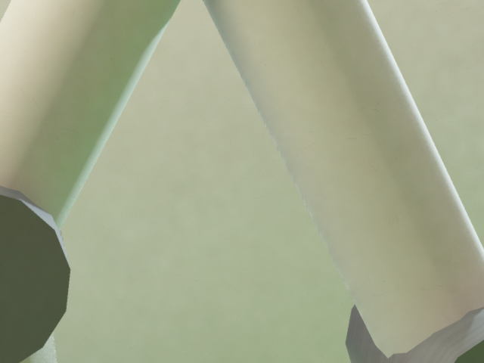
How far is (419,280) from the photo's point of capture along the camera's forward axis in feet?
1.181

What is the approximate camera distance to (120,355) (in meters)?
0.846

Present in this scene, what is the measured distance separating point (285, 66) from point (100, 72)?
0.227 ft

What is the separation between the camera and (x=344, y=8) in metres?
0.346

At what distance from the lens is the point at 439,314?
362 mm

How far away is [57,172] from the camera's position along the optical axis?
35.3 cm

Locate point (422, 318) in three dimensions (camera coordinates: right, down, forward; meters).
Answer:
(0.071, 0.054, 0.363)

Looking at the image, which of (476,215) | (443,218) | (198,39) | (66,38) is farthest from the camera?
(198,39)

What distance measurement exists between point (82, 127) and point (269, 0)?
0.085m

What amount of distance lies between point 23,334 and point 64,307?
0.019 m

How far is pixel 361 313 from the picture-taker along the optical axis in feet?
1.271

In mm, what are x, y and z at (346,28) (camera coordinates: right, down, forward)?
(39, -57, 347)

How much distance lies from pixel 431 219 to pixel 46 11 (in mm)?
166

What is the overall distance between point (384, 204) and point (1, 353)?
156 mm

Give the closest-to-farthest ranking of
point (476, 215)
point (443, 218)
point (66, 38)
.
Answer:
1. point (66, 38)
2. point (443, 218)
3. point (476, 215)

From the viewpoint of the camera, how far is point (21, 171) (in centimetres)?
34.6

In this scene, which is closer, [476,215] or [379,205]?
[379,205]

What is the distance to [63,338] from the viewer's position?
87.2cm

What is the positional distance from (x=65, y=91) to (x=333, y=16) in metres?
0.103

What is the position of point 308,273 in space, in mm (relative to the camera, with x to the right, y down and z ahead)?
(52, 73, 732)

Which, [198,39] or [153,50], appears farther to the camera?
[198,39]

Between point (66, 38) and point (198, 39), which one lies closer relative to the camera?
point (66, 38)

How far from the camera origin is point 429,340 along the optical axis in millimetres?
363
